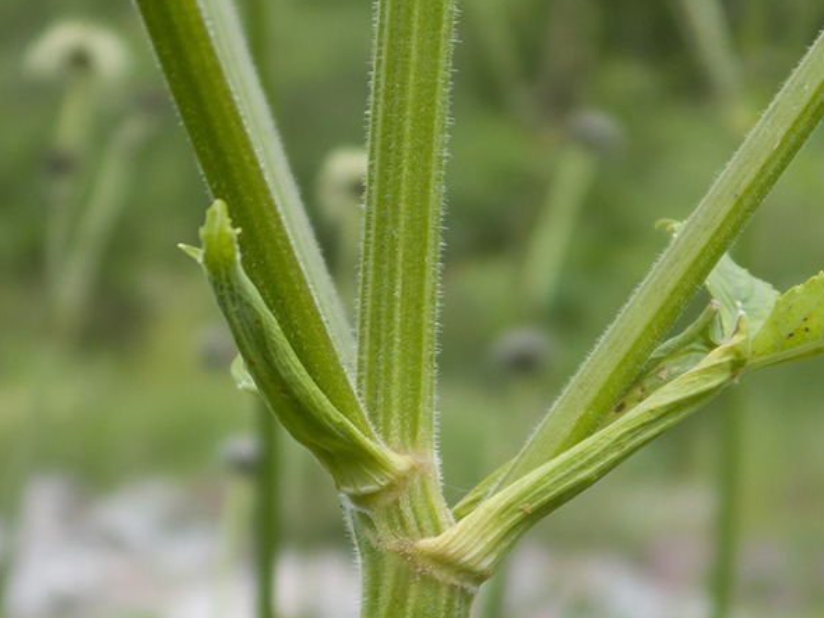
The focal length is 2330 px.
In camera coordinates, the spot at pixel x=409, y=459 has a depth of 193 mm.
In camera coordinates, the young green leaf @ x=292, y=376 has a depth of 179 mm.
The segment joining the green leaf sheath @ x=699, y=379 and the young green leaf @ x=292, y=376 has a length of 35 mm.
